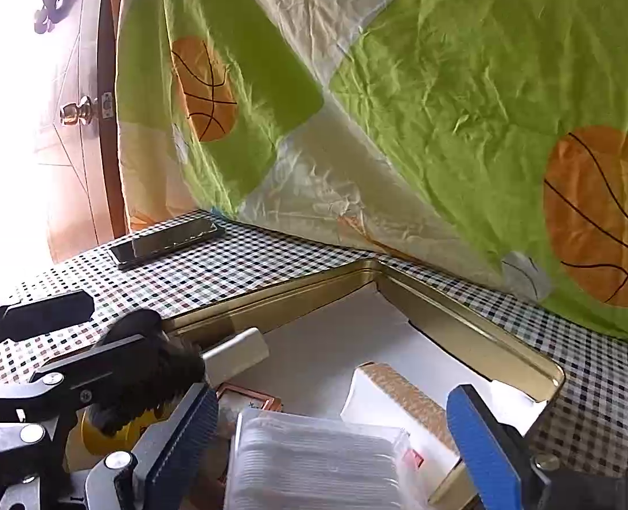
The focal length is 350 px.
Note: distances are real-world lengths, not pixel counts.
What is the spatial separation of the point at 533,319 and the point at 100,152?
778 mm

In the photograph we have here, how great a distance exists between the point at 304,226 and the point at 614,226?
1.171 feet

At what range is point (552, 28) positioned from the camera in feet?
0.665

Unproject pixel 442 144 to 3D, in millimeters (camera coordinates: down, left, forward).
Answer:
(-107, -120, 308)

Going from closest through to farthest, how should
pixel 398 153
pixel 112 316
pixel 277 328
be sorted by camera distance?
pixel 277 328 < pixel 112 316 < pixel 398 153

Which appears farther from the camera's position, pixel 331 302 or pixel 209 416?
pixel 331 302

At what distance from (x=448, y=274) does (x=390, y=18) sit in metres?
0.288

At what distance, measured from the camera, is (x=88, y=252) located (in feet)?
1.443

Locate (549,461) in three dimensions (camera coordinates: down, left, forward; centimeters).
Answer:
(4.9, -5.7, 6.0)

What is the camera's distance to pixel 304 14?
327mm

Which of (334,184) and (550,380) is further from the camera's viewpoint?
(334,184)

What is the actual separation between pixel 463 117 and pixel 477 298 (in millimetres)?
185

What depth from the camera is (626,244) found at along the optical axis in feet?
0.733

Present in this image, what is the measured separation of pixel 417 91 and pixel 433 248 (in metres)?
0.173

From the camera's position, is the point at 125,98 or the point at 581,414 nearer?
the point at 581,414

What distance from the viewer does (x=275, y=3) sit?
0.340 meters

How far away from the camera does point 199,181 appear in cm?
51.8

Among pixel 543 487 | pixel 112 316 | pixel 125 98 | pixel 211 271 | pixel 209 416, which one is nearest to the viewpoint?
pixel 543 487

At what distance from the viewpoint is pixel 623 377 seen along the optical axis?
0.219 meters

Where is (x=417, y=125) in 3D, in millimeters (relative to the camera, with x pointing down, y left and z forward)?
(-128, -98, 316)

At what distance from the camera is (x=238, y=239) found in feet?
1.552

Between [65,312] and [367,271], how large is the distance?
242 mm

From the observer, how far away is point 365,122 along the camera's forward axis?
0.354m
